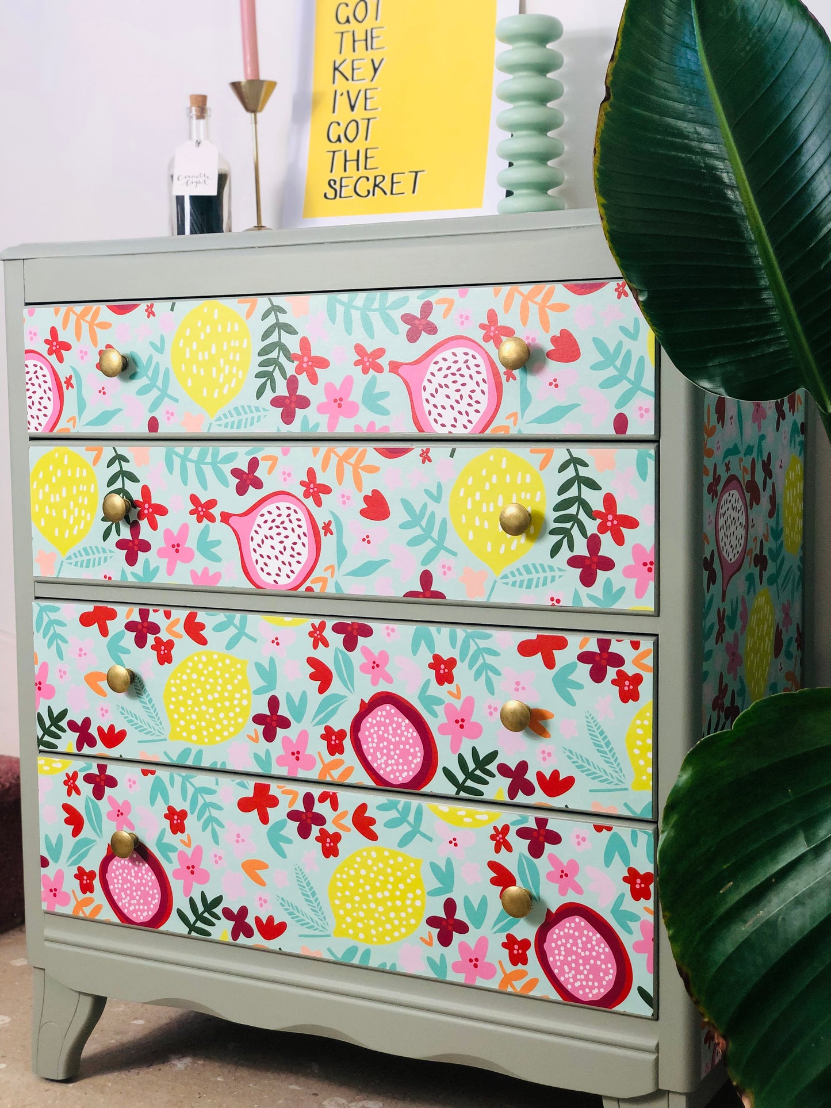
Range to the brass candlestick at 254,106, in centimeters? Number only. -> 224
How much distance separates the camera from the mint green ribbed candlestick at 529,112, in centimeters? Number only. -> 209
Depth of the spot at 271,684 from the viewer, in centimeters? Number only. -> 194
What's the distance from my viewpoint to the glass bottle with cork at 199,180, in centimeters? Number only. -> 220
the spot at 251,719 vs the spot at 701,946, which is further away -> spot at 251,719
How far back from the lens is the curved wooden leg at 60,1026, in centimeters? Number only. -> 209
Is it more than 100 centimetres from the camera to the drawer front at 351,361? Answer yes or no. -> yes
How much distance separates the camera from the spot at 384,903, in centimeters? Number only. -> 191
